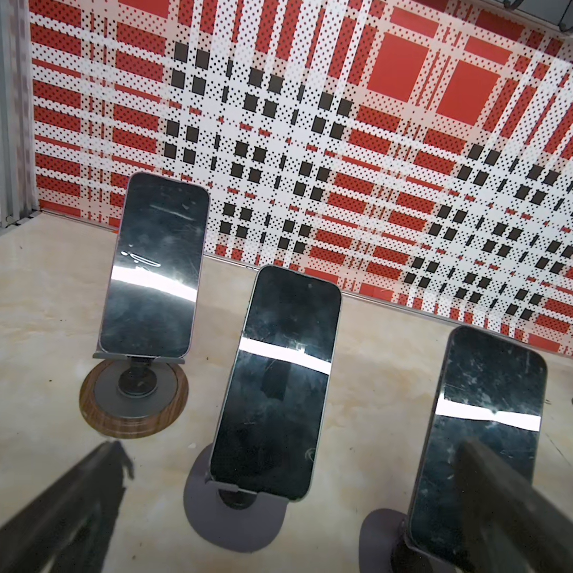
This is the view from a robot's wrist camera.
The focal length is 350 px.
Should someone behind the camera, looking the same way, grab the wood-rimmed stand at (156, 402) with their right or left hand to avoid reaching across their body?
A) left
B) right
A
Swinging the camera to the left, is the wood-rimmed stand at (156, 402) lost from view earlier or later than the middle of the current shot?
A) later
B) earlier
A
